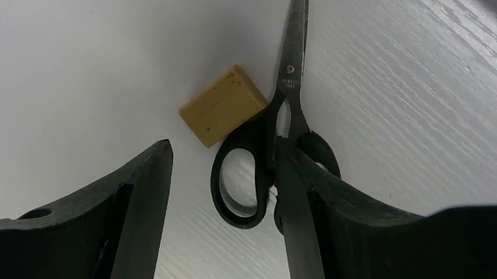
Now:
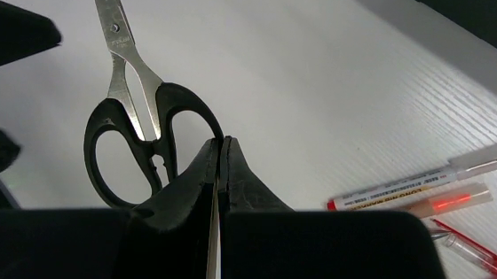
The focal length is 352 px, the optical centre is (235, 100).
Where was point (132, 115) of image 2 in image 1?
moved
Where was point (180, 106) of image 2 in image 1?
moved
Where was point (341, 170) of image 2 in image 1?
hidden
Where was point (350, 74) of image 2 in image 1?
[376, 106]
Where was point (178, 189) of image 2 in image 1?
on the gripper
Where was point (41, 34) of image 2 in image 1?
moved
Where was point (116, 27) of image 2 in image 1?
moved
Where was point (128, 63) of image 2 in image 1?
moved
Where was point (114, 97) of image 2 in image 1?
moved
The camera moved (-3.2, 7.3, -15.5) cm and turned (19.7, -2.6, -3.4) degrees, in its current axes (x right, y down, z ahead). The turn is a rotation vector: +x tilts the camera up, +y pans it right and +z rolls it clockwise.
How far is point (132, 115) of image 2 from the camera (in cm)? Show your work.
Same point in image 1: it moved, so can't triangulate
Depth ≈ 14.3 cm
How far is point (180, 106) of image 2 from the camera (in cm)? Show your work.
Same point in image 1: it moved, so can't triangulate
Depth ≈ 14.3 cm
